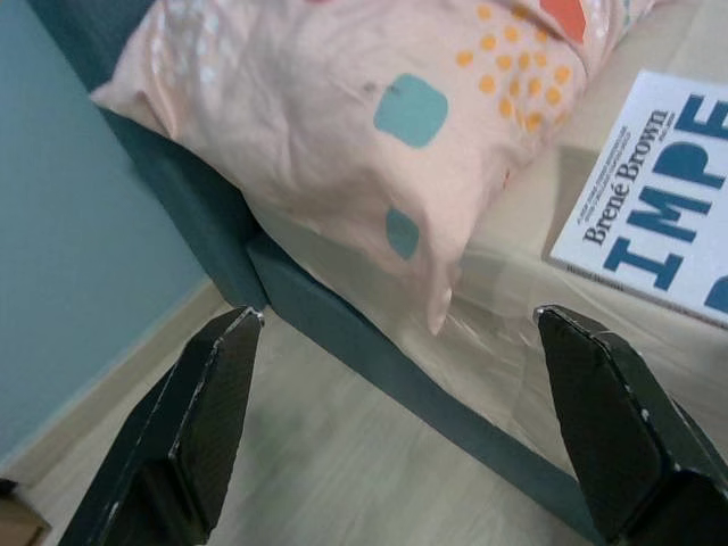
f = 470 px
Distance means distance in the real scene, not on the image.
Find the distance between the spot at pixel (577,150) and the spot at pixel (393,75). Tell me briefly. Estimated: 7.1 inches.
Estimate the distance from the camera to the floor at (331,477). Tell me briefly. Maybe 26.3 inches.
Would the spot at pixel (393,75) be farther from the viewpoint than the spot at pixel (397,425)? nope
